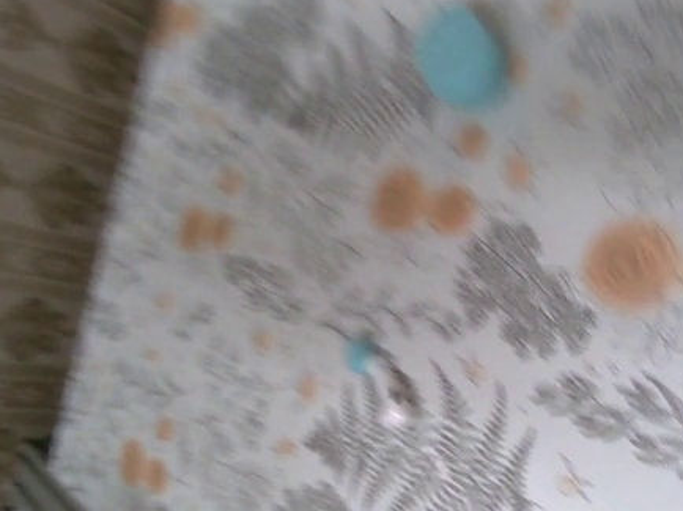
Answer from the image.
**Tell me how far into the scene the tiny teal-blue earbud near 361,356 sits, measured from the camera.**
0.36 m

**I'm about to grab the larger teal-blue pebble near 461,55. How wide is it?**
0.04 m

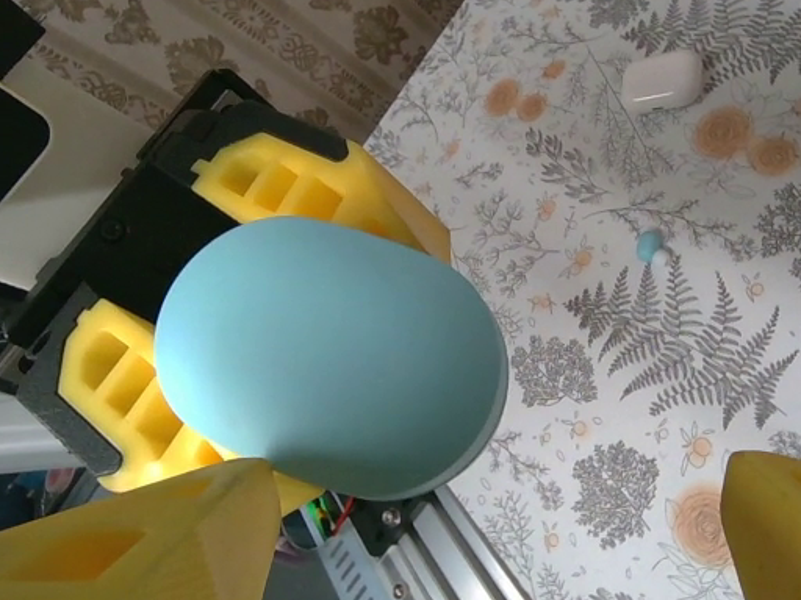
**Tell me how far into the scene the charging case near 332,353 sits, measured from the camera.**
0.09 m

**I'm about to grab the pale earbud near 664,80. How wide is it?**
0.04 m

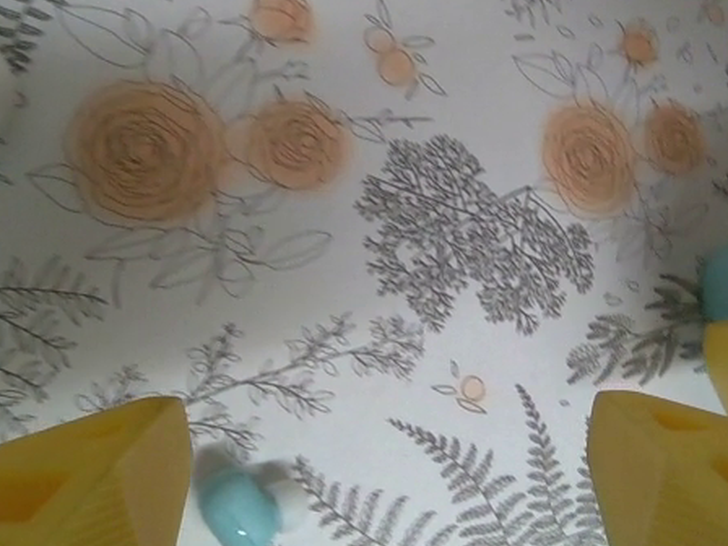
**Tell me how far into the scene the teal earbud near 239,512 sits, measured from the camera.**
0.15 m

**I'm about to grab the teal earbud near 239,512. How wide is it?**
0.02 m

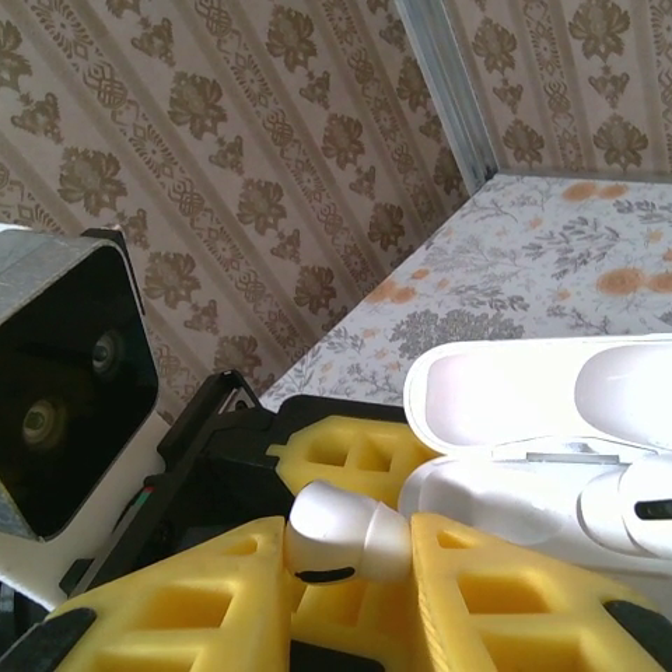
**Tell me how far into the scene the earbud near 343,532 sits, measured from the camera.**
0.08 m

